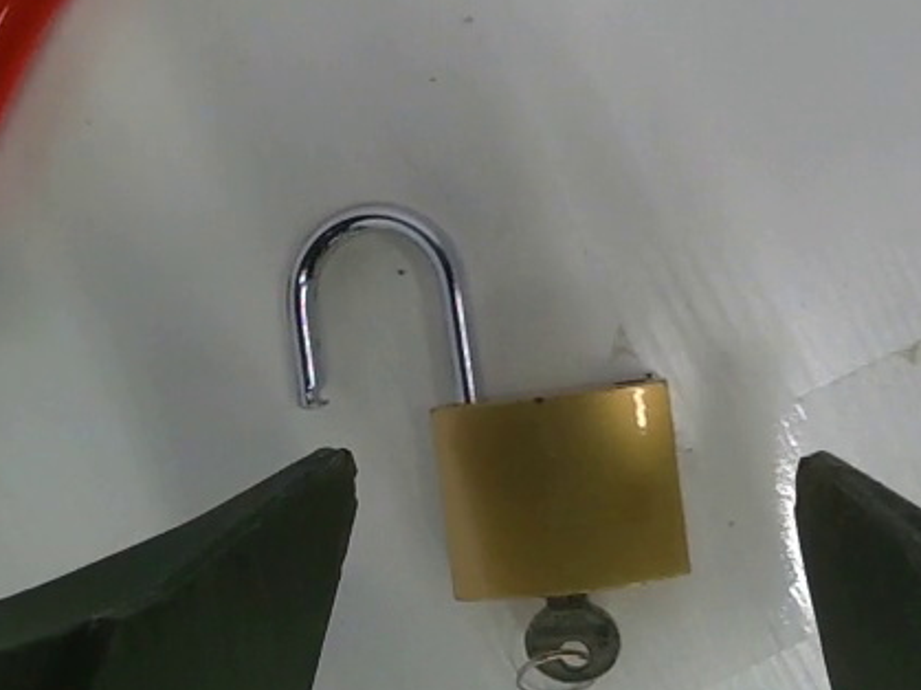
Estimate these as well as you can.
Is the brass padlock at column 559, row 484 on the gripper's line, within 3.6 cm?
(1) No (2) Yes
2
